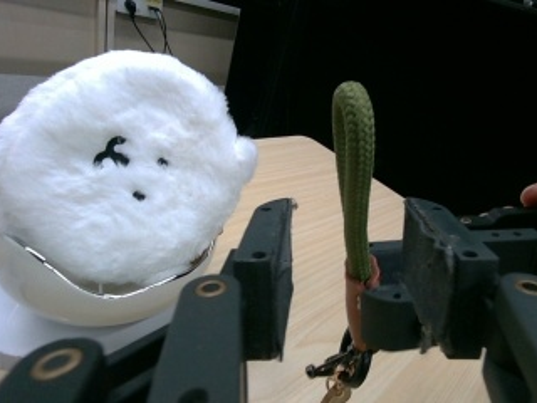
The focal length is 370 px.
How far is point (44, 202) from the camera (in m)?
0.191
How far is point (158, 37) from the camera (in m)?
1.489
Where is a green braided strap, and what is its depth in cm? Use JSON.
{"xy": [351, 108], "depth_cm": 10.7}
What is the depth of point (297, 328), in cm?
31.0
